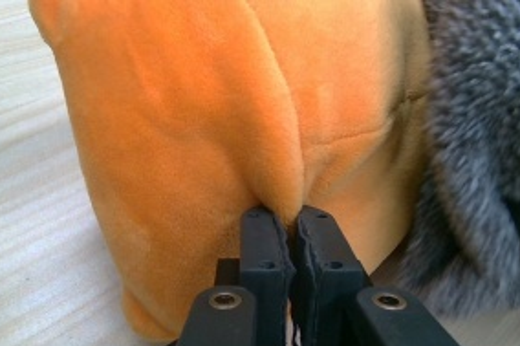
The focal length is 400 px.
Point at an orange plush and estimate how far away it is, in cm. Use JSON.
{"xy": [246, 103], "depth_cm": 8.8}
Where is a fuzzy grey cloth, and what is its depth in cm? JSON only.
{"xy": [511, 61], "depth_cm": 10.8}
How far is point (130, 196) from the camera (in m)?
0.098
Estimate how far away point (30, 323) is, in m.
0.137
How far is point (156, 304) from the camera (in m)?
0.114
